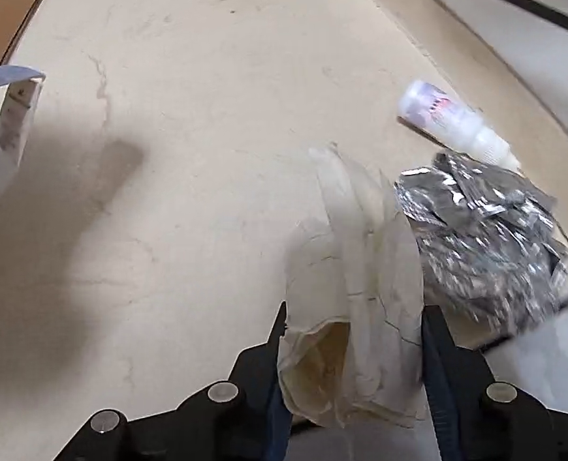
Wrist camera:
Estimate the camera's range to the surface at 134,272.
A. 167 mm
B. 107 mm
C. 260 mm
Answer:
A
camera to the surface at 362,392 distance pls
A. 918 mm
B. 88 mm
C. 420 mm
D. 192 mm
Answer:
B
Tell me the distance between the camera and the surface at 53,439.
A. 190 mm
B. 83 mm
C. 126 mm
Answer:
C
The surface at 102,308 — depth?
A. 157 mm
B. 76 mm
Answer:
A
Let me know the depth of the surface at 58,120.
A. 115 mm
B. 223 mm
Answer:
B
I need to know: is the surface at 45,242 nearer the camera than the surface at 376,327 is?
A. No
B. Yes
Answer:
A
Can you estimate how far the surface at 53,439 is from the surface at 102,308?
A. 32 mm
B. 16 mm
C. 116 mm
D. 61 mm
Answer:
D
